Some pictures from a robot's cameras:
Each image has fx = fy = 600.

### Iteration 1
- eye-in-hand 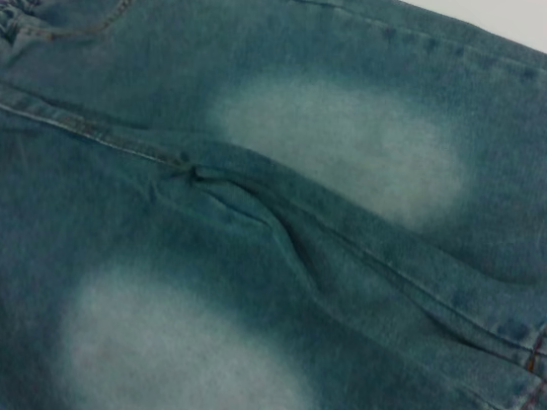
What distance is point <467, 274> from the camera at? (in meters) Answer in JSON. {"answer_m": 0.304}
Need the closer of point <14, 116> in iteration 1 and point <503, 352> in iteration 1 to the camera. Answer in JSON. {"answer": "point <503, 352> in iteration 1"}
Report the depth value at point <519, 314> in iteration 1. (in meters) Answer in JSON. {"answer_m": 0.292}

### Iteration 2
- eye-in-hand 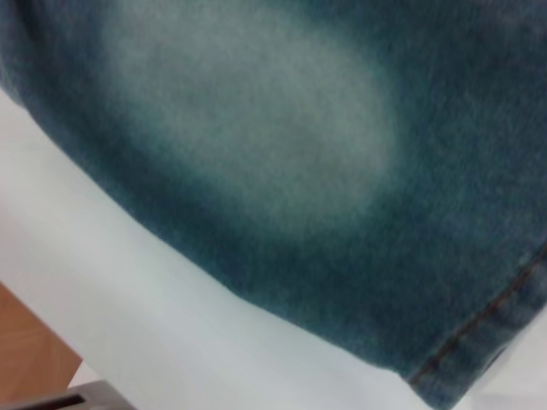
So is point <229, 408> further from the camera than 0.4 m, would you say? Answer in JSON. {"answer": false}

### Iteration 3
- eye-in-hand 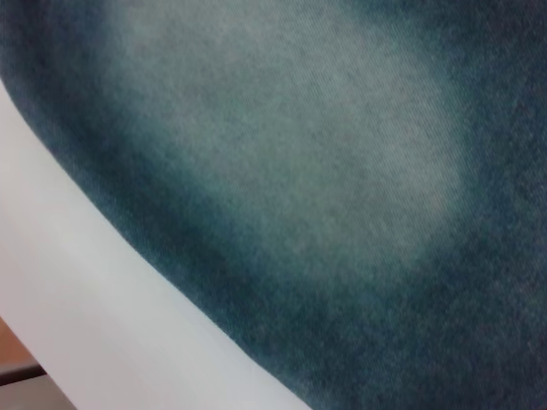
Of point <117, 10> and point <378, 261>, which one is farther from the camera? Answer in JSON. {"answer": "point <117, 10>"}
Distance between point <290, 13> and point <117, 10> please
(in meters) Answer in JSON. {"answer_m": 0.081}
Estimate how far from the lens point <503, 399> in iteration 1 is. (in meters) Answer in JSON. {"answer_m": 0.276}
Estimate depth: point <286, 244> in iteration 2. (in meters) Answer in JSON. {"answer_m": 0.271}
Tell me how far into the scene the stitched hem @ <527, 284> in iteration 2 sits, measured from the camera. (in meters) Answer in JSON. {"answer_m": 0.233}
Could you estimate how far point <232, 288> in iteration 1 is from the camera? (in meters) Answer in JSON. {"answer_m": 0.345}
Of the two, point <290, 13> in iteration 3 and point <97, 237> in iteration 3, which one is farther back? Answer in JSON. {"answer": "point <97, 237> in iteration 3"}
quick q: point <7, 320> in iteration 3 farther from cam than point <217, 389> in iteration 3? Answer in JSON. {"answer": true}
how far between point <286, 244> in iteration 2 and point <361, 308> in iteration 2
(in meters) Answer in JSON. {"answer_m": 0.045}
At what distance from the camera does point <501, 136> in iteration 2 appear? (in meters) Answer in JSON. {"answer_m": 0.243}
